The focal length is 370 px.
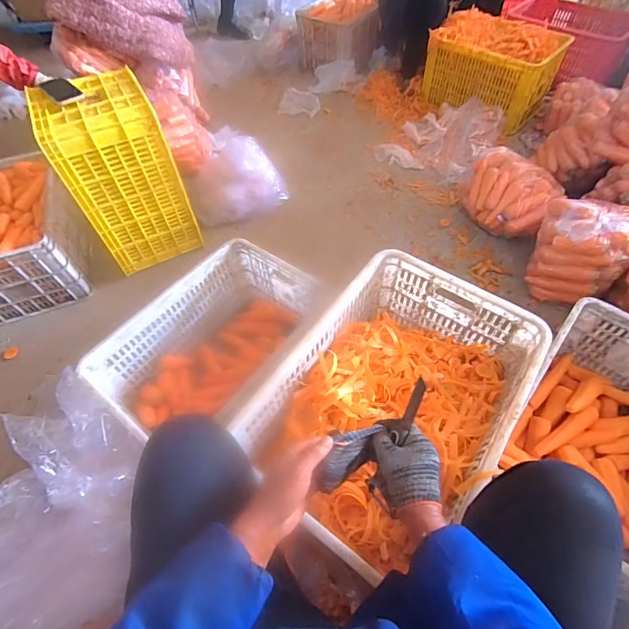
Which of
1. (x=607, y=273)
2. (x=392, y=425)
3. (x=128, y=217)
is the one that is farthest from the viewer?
(x=128, y=217)

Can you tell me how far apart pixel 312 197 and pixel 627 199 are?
108.0 centimetres

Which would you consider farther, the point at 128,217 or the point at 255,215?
the point at 255,215

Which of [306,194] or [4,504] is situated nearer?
[4,504]

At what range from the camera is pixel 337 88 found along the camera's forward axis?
2.137 meters

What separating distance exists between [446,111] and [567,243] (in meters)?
1.096

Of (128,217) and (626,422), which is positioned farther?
(128,217)

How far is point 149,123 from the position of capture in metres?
1.036

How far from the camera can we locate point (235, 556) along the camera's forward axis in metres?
0.398

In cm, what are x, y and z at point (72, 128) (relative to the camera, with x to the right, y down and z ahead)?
(-62.9, -48.4, 96.9)

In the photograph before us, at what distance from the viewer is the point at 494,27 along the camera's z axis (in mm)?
1765

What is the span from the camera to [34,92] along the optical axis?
3.509 ft

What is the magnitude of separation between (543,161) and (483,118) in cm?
32.2

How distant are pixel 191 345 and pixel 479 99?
1.746 meters

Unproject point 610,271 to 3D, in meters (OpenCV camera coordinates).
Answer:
(0.828, -0.119, 1.040)

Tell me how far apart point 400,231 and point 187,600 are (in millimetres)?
1315

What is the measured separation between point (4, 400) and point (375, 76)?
227.8cm

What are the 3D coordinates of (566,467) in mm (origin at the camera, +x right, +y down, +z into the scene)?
(320, 194, 472)

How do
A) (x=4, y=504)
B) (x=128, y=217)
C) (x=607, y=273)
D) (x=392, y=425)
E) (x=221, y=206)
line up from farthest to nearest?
(x=221, y=206) > (x=128, y=217) > (x=607, y=273) > (x=4, y=504) > (x=392, y=425)

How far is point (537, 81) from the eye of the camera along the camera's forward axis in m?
1.704

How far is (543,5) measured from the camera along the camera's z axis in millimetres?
2060

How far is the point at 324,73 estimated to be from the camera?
2.139m

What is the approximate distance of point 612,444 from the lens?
868mm
